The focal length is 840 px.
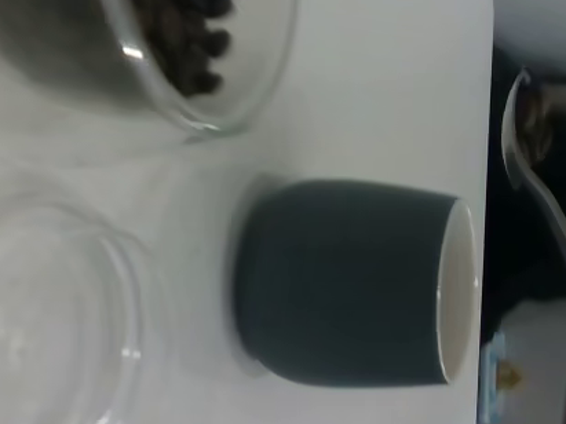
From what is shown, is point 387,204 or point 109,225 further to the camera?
point 387,204

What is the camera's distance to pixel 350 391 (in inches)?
19.94

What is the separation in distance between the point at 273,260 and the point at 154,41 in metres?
0.175

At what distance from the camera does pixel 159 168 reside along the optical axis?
0.302 m

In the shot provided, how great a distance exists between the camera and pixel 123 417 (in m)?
0.284

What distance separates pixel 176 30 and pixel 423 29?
1.638 ft

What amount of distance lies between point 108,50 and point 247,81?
0.054 metres

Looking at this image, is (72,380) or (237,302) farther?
(237,302)

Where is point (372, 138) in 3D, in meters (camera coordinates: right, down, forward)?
(0.057, -0.047, 0.537)

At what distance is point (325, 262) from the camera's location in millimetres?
330

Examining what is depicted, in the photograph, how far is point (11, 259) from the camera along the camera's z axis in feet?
0.770

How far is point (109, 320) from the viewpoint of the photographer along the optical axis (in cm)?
27.5

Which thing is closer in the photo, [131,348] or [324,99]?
[131,348]

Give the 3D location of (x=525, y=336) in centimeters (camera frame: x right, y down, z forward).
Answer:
(48.2, 24.9, 165.3)

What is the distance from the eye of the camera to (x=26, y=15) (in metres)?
0.157

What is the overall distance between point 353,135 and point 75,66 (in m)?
0.347

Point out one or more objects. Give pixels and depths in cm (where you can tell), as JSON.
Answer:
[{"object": "grey cup", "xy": [347, 282], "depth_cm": 32.5}, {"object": "spoon", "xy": [559, 222]}, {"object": "lid", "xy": [17, 366], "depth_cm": 23.7}]

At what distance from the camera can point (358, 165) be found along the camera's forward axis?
51.2 centimetres
